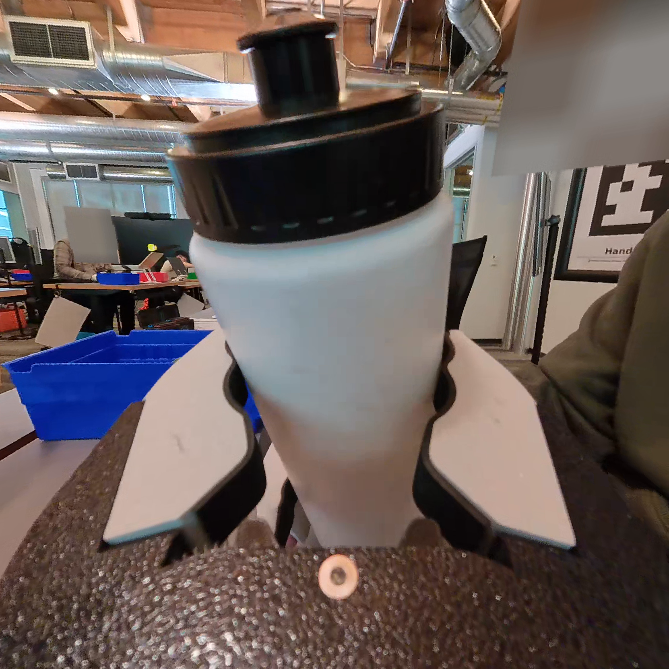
distance from camera to the surface at column 103, row 517:
2.3in
straight-line distance the surface at column 415, row 344 to the surface at column 473, row 8:
134.0in
the surface at column 568, row 575 z distance from camera:
2.0in
Euclidean distance the surface at column 370, row 358 to the surface at column 235, row 67:
163.1in
